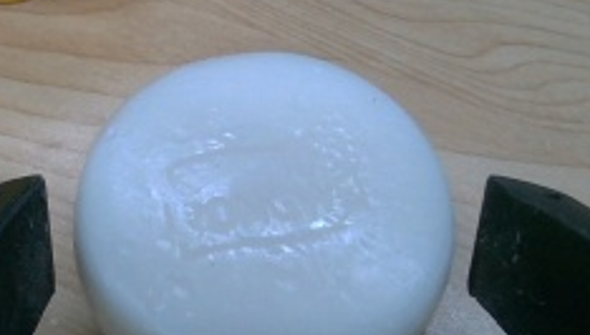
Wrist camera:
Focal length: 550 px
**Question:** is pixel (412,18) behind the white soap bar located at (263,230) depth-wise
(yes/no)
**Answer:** yes

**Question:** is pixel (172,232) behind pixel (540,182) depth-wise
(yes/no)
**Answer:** no

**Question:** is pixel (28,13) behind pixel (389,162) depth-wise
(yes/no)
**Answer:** yes

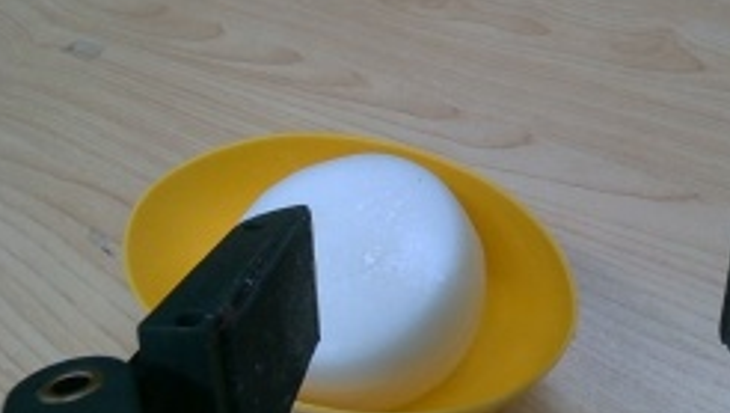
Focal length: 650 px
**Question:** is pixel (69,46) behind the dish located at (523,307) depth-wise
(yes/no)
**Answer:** yes

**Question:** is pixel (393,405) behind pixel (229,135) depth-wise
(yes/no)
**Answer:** no

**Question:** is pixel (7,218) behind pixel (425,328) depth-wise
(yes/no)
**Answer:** yes

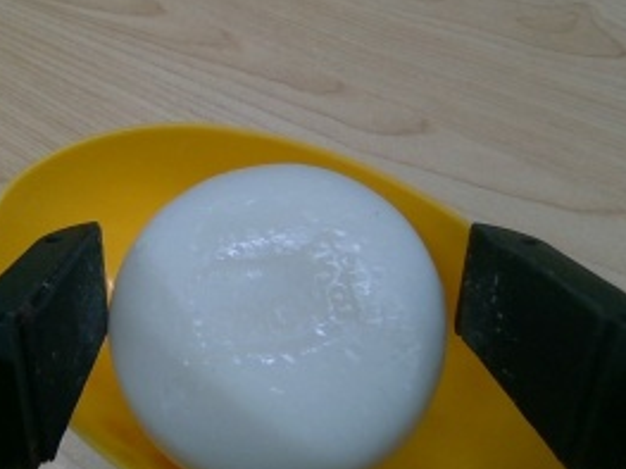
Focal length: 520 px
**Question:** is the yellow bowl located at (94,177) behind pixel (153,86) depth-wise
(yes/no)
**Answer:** no

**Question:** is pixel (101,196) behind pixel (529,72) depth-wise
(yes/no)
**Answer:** no

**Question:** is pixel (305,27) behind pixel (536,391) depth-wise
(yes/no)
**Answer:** yes

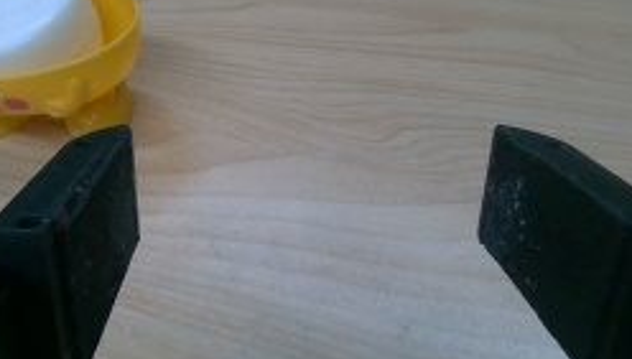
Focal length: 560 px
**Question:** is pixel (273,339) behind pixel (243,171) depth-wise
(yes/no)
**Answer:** no

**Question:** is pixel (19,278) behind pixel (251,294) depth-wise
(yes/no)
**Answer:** no

